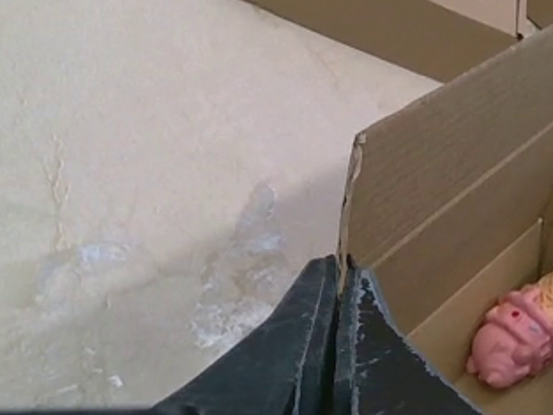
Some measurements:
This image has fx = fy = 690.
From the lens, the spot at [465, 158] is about 0.182m away.
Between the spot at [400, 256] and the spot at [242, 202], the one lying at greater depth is the spot at [242, 202].
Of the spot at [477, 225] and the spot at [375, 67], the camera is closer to the spot at [477, 225].
